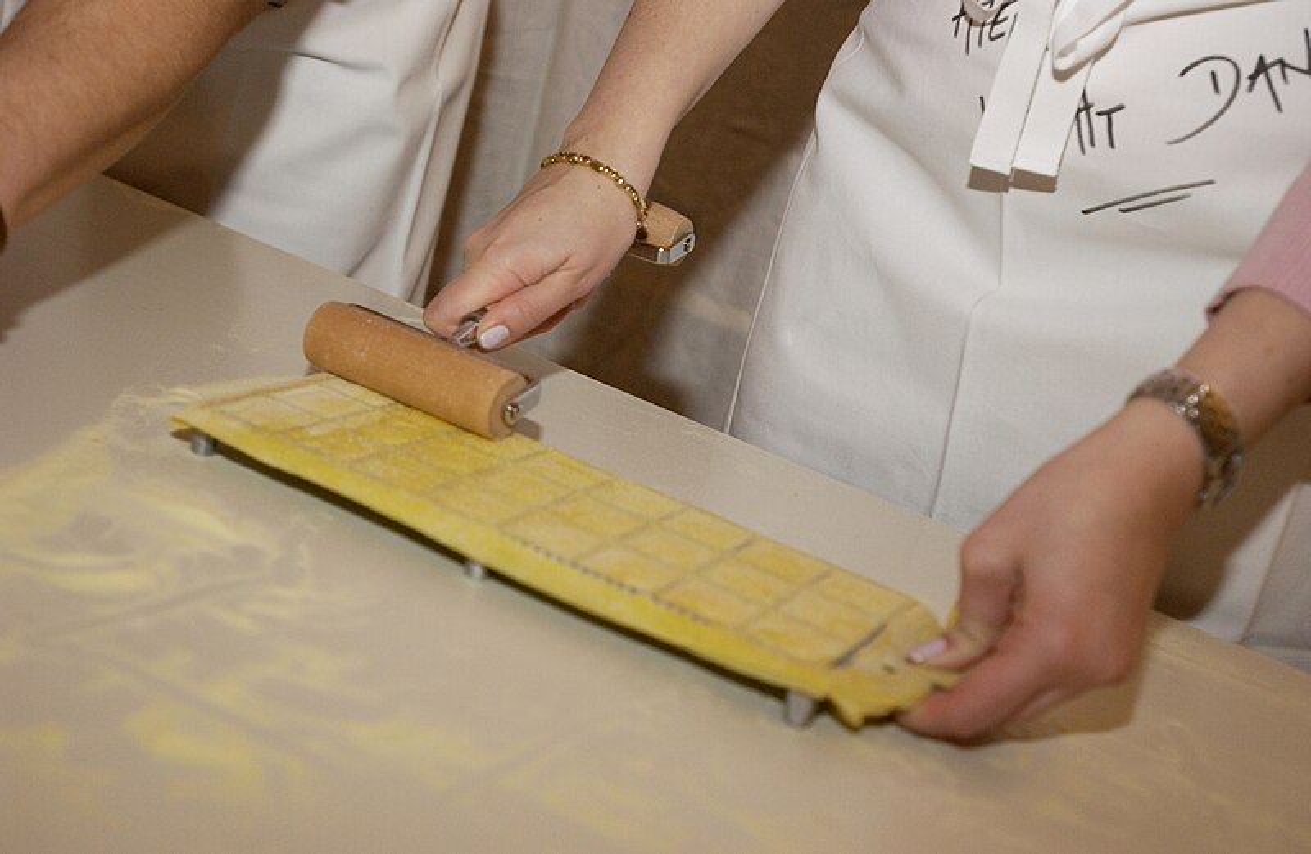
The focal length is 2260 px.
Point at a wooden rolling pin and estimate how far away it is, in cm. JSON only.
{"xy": [415, 367], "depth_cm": 98.9}
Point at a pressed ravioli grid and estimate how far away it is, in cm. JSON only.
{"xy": [594, 538], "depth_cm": 90.9}
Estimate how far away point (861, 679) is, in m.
0.860
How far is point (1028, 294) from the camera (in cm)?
111.4
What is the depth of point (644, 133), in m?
1.192
